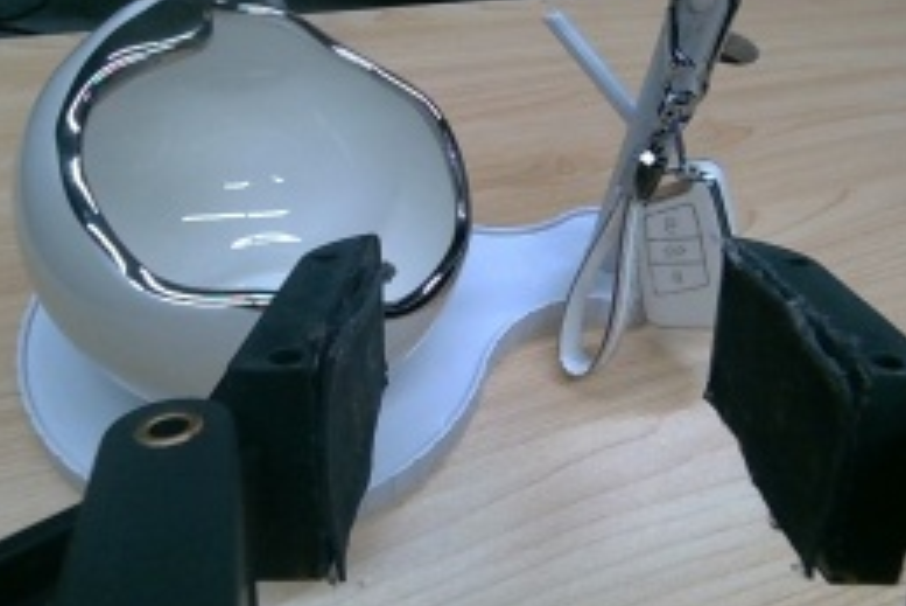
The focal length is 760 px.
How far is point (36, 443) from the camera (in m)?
0.25
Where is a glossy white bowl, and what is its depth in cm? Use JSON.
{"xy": [229, 145], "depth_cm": 27.6}
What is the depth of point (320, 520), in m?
0.08
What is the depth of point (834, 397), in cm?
7.4
